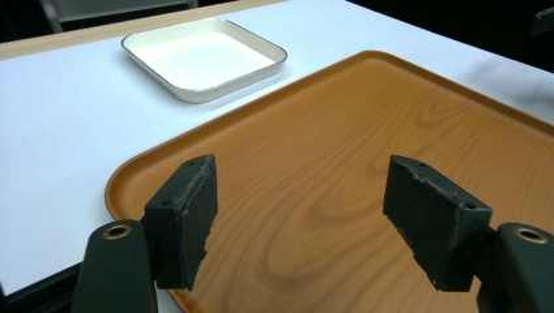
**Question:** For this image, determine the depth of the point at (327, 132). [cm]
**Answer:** 26.9cm

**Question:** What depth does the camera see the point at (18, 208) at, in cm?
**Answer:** 18.5cm

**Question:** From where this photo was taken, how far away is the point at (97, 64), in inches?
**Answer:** 12.3in

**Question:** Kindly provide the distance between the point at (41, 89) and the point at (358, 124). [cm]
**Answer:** 31.2cm

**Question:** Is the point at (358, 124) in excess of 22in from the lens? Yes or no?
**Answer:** No

